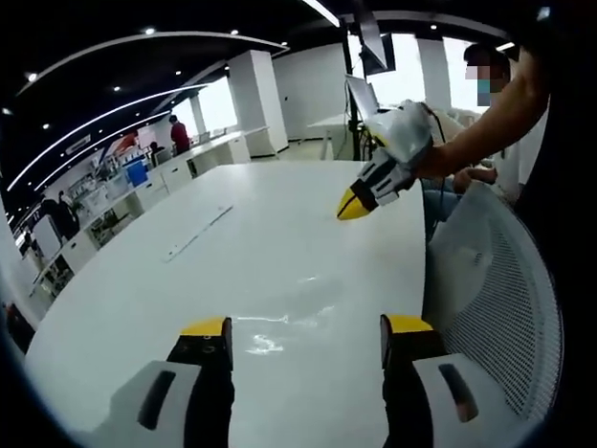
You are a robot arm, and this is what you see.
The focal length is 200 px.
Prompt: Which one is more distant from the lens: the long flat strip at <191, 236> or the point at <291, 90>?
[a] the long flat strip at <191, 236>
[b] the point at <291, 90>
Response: b

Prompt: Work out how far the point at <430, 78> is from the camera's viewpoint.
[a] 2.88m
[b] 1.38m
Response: a

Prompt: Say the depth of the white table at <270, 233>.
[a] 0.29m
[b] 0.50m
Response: b

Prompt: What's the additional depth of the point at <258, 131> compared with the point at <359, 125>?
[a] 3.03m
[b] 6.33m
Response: a

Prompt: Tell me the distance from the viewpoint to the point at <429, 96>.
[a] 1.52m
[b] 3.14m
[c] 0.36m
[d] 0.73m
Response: b

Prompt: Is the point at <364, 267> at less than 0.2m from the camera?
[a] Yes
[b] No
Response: b

